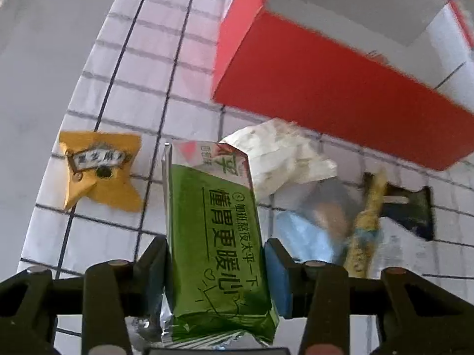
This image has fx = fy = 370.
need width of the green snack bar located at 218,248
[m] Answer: I'd estimate 0.035 meters.
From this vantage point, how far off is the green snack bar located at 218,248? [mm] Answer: Its depth is about 130 millimeters.
